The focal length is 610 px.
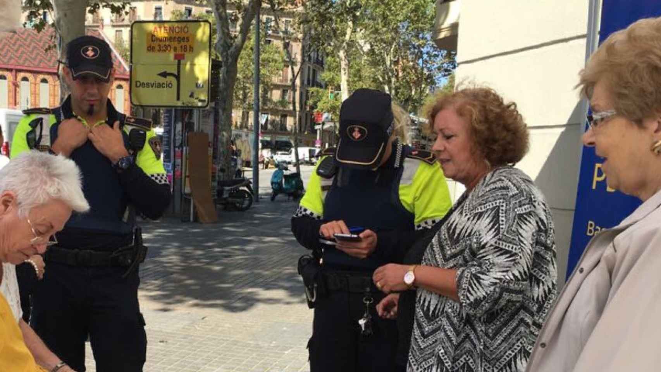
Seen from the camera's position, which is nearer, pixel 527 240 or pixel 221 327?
pixel 527 240

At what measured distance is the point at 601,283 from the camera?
121cm

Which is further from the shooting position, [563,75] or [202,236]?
[202,236]

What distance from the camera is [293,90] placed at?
2822 cm

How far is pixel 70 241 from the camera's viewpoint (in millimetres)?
2740

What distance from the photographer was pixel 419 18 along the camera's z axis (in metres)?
31.5

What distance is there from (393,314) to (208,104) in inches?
382

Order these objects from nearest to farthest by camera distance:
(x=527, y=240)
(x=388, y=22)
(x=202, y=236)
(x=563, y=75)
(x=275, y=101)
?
(x=527, y=240)
(x=563, y=75)
(x=202, y=236)
(x=388, y=22)
(x=275, y=101)

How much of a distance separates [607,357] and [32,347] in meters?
1.89

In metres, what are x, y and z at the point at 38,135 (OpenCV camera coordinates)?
(-1.36, -0.23, 2.85)

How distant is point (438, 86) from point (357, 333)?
45.5 inches

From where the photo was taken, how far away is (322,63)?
77.8 meters

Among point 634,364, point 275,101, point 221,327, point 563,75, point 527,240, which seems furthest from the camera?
point 275,101

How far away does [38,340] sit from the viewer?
2205 millimetres

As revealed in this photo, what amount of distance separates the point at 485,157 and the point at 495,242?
36 centimetres

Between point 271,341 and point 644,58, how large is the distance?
4.65m

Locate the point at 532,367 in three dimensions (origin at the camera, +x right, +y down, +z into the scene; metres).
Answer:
(0.47, 0.42, 1.42)

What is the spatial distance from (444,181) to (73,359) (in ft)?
6.11

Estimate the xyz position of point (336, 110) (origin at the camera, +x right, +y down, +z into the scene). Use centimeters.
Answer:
(45, -535, 4334)

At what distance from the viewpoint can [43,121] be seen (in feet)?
9.45

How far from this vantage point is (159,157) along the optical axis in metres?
3.00

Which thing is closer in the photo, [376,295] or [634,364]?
[634,364]

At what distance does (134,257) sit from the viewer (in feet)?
9.30
